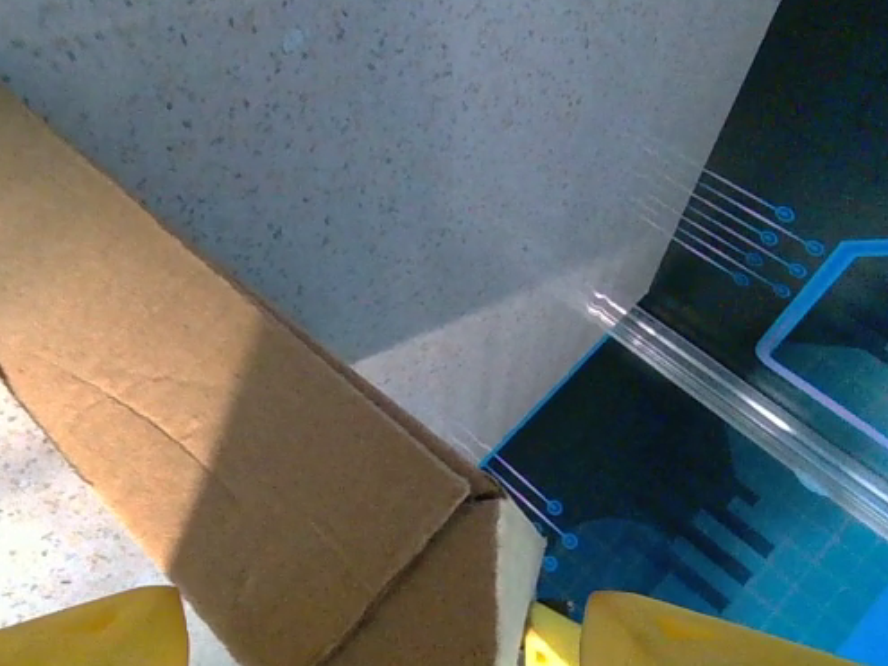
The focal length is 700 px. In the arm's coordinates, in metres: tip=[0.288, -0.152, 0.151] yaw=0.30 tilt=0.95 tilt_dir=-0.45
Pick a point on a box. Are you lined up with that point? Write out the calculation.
Box: at (160, 408)
Where the gripper would land if lowered vertically: (328, 572)
Offset right in the image ≈ 0.000 m
Offset up in the image ≈ -0.001 m
Image right, in the arm's axes = (cos(yaw), sin(yaw)) = (cos(0.30), sin(0.30)) = (0.955, 0.296)
Image up, in the arm's axes = (-sin(yaw), cos(yaw)) = (-0.296, 0.955)
Move = offset right × image right + offset up × image up = 0.000 × (0.955, 0.296) + (-0.001) × (-0.296, 0.955) = (0.000, -0.001) m
New position = tip + move = (0.288, -0.152) + (0.000, -0.001) = (0.288, -0.153) m
Distance to move = √(0.000² + (-0.001)²) = 0.001 m
Lined up (within 0.02 m)? 0.001 < 0.02, so yes
